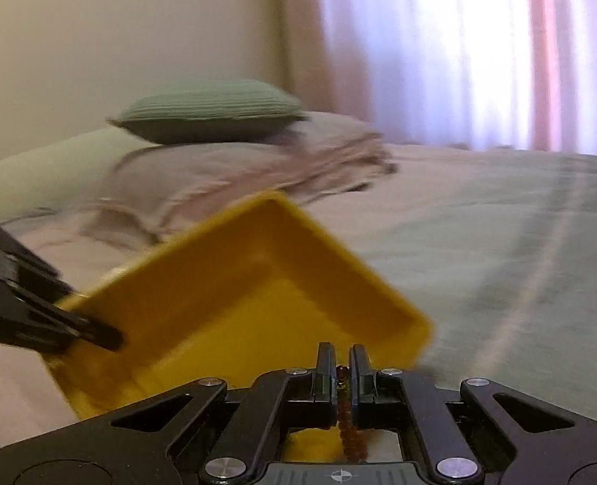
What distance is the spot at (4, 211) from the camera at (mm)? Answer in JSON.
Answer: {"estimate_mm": 1164}
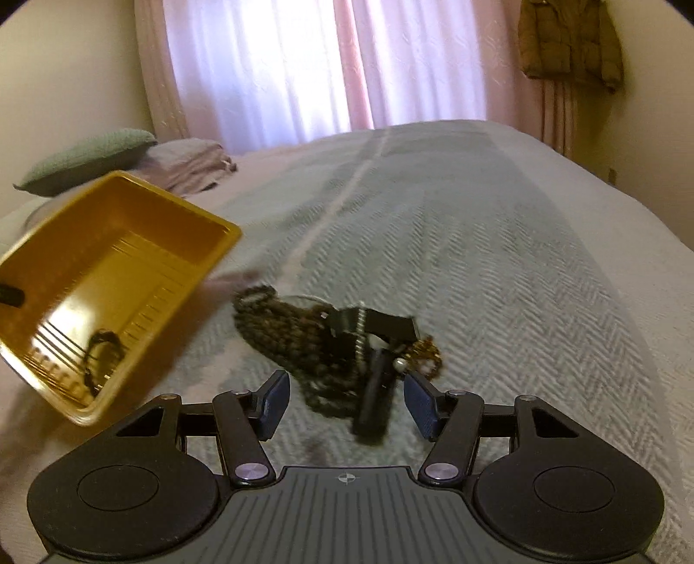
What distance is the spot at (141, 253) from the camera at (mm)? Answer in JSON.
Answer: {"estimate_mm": 350}
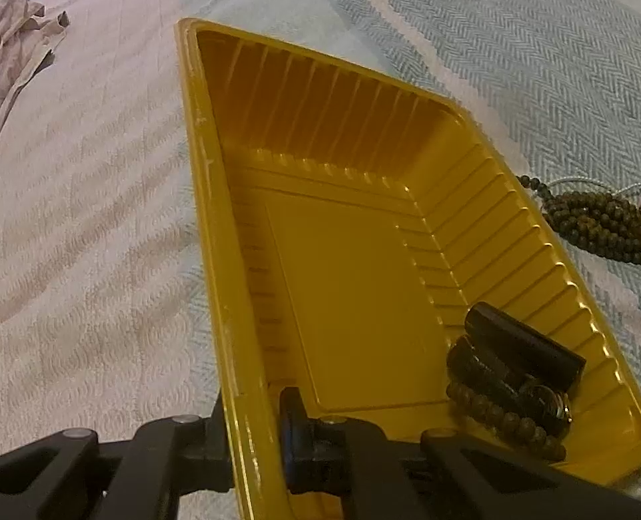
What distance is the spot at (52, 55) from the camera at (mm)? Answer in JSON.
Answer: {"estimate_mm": 700}
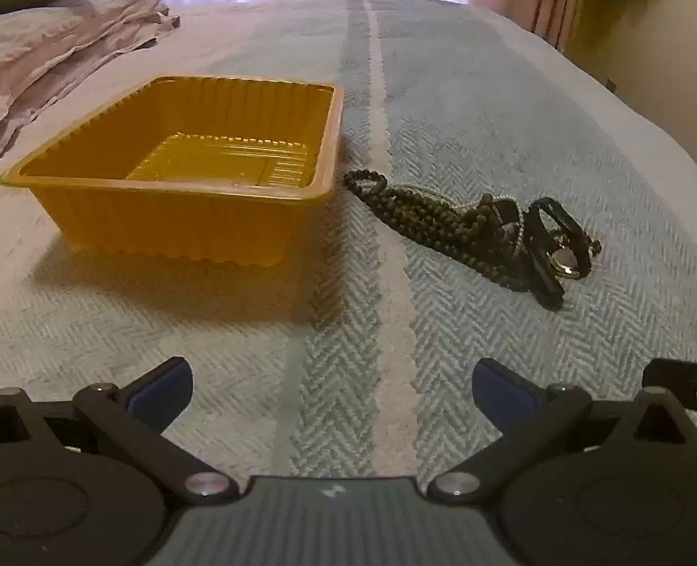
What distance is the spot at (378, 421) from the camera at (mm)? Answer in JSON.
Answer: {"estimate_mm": 217}
